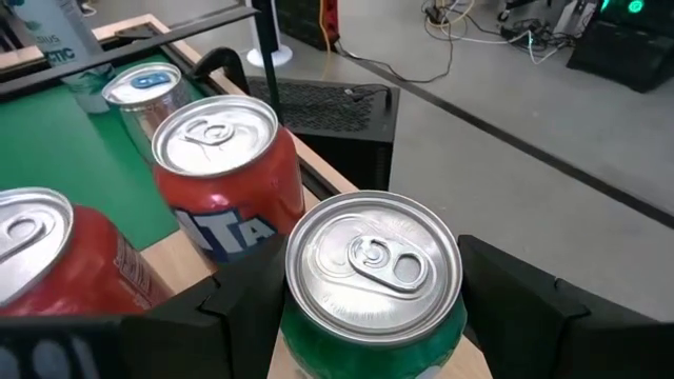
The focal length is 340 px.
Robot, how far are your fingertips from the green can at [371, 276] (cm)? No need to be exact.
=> 2 centimetres
